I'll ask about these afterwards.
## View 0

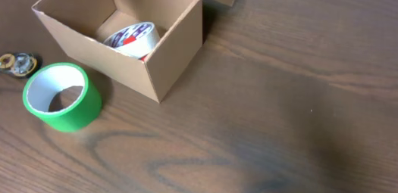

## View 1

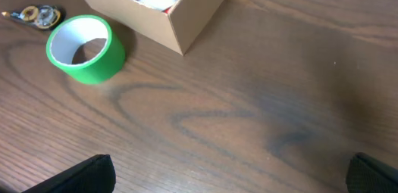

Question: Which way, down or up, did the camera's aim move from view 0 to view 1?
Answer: down

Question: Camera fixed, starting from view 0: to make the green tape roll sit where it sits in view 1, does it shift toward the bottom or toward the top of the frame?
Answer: toward the top

